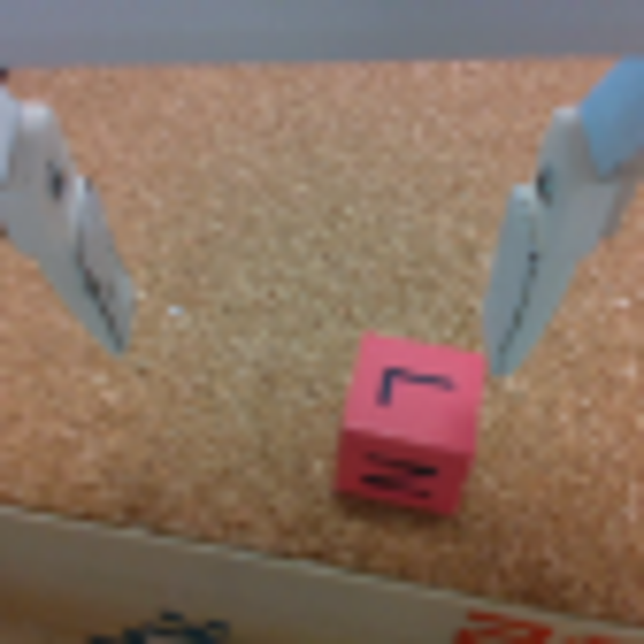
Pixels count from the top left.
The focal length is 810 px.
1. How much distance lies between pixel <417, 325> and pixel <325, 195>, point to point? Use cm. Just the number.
7.1
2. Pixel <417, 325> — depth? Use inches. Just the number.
10.8
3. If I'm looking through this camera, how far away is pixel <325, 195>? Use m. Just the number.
0.314
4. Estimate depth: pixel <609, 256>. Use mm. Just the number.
301
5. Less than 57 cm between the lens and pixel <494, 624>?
Yes.
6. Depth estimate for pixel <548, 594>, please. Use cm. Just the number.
21.8
